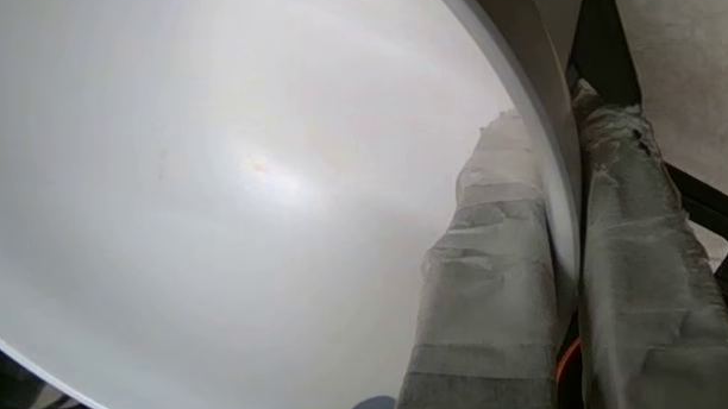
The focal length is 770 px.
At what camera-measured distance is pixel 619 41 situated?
0.464 meters

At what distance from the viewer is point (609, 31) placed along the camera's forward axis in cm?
46.2

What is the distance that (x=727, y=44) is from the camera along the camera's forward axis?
0.624 meters

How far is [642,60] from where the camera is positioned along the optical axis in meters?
0.667

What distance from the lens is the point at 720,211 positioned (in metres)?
0.273

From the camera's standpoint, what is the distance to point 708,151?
2.219 feet
